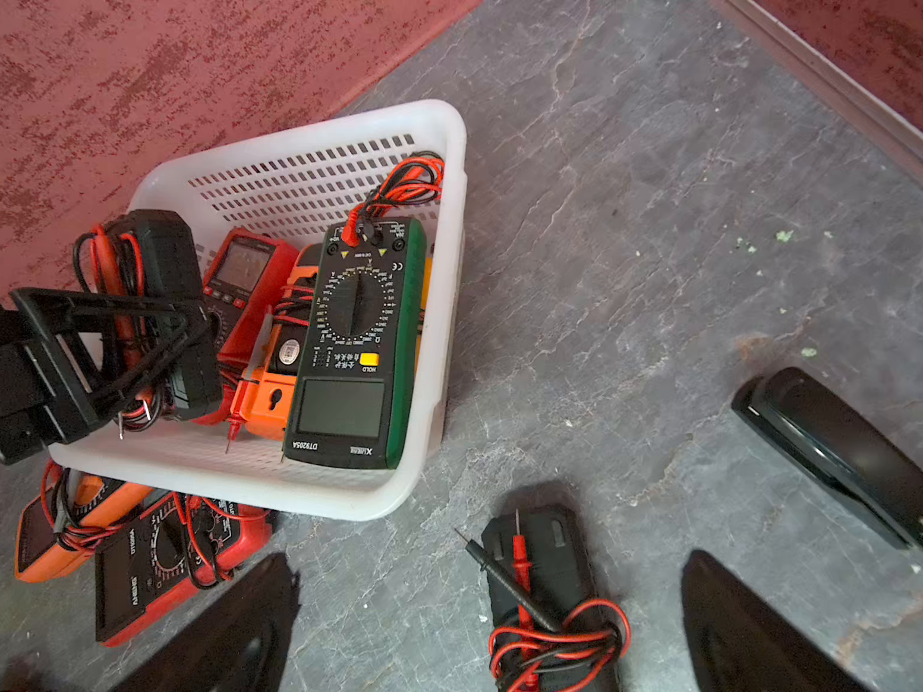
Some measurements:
Which direction and how far sideways to align the fingertips with the green-edged multimeter at (x=355, y=345)? Round it. 9 centimetres left
Current distance from fingertips to the black stapler? Round it. About 22 centimetres
whats the distance gripper tips -> the orange multimeter at (x=253, y=395)
Round it. About 30 centimetres
With 30 centimetres more along my pointing direction, would I still be short of the green-edged multimeter at (x=355, y=345)? Return a boolean. False
